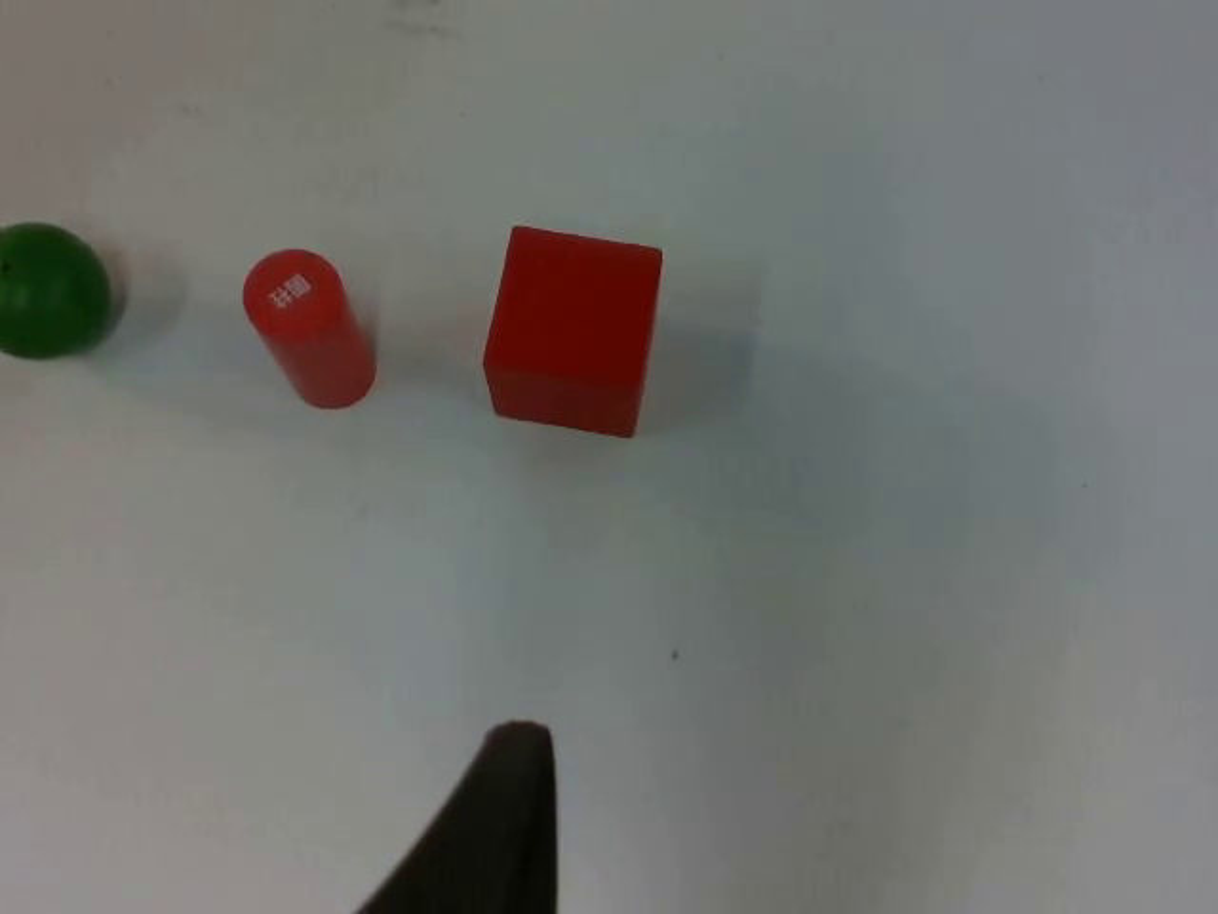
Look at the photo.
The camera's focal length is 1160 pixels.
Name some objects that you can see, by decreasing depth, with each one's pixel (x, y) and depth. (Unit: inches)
1. green ball: [56, 296]; 14.5 in
2. red cube: [571, 334]; 13.7 in
3. red cylinder: [299, 305]; 13.3 in

